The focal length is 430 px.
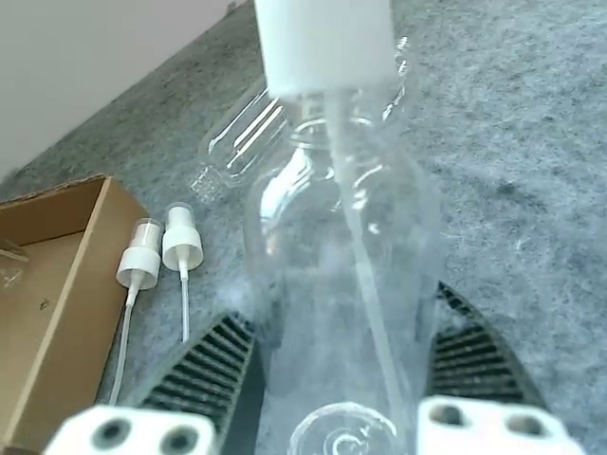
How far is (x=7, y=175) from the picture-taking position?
1.321ft

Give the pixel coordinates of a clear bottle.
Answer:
[341,284]

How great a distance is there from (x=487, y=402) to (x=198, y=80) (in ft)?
1.200

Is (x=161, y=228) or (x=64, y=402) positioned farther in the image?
(x=161, y=228)

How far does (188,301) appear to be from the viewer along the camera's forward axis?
24.1 cm

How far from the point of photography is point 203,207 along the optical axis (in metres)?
0.283

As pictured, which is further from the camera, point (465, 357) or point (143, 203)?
point (143, 203)

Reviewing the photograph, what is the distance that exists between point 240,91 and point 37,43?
0.593ft

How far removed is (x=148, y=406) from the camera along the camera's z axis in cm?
7.9

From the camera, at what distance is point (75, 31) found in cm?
37.3

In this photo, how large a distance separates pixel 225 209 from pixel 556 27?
0.762ft

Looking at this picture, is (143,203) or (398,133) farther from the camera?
(143,203)

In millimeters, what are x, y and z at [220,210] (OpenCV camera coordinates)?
(-53, -10, 275)

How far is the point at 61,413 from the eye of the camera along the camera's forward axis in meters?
0.202

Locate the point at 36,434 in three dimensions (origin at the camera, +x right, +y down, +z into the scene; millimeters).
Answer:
(-118, 92, 188)

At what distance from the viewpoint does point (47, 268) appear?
0.301 metres

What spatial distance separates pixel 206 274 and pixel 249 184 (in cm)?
6.7

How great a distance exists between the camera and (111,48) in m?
0.396
